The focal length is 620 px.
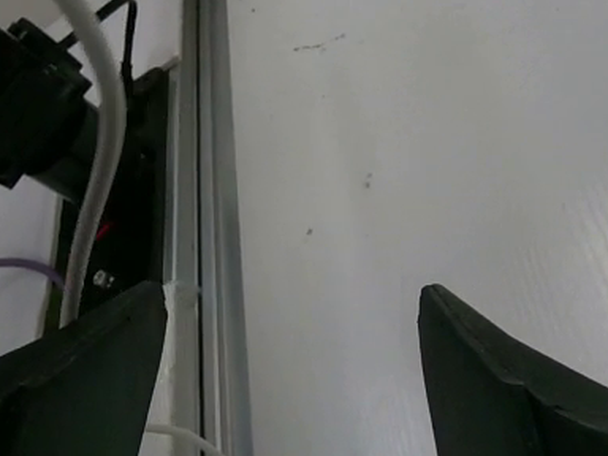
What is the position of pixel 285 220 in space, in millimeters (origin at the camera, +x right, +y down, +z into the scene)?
(-10, -4, 341)

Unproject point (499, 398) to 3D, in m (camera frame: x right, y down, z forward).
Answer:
(0.027, 0.023, 0.084)

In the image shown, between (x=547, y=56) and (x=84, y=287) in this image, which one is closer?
(x=547, y=56)

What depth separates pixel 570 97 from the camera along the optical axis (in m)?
0.276

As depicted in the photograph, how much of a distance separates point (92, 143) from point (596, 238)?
11.50 inches

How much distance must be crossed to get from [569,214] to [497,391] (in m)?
0.188

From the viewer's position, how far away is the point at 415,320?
0.269m

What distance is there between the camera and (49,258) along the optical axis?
0.457 metres

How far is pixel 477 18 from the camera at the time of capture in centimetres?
33.0

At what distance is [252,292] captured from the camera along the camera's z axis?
33.1 centimetres

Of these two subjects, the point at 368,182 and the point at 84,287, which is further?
the point at 84,287

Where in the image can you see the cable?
(102, 159)

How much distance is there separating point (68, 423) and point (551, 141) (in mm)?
239

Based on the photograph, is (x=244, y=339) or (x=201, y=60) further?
(x=201, y=60)

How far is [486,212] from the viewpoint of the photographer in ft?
0.897

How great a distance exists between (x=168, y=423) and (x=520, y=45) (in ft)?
0.846

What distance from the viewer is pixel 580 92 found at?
27.4 centimetres

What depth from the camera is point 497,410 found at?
0.279ft
